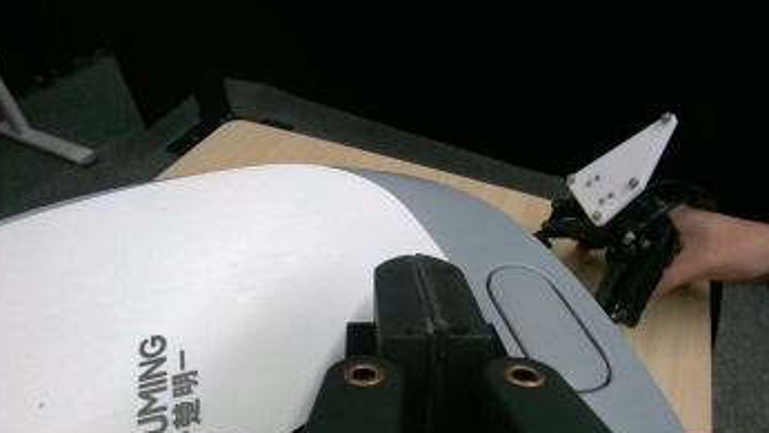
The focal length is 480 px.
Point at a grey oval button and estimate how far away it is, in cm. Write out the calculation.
Location: (547, 325)
Endpoints: (502, 269), (593, 390)
Apparent span = √((593 - 502)² + (390 - 269)²) = 151 px
Physical span ≈ 3.8 cm
Distance = focal length · physical span / apparent span = 480 · 3.8 / 151 = 12.1 cm
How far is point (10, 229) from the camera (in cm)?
14.1
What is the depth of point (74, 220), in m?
0.146
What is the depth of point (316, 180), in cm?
16.4
